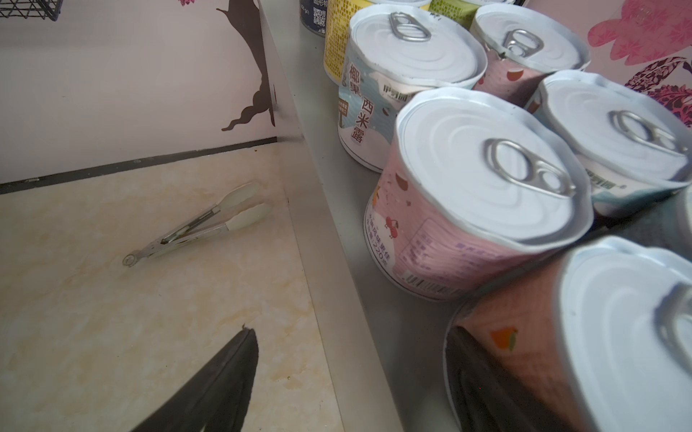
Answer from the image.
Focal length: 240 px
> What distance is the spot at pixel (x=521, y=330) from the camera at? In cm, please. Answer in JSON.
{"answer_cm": 7.3}
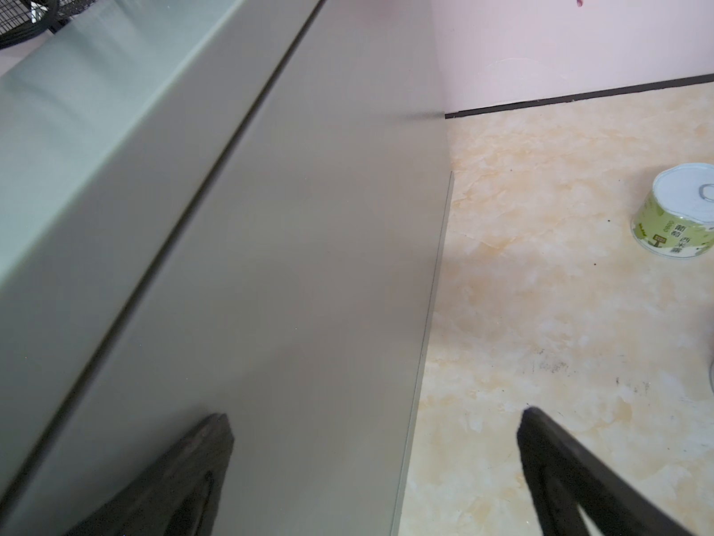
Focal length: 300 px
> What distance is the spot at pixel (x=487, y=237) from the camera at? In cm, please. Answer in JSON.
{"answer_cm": 40.8}
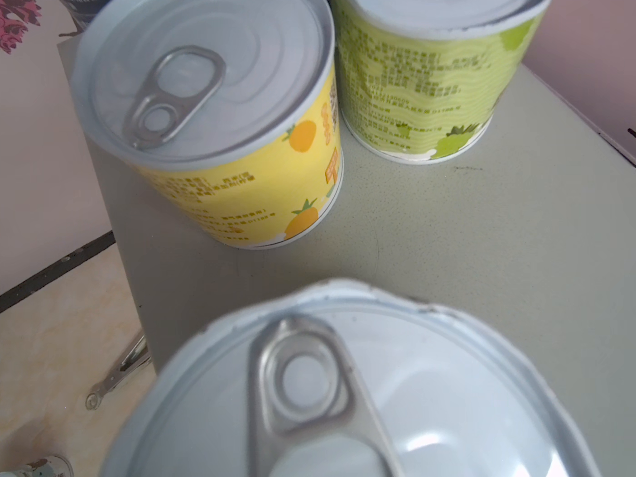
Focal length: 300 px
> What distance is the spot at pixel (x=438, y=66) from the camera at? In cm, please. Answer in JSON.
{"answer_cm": 8.8}
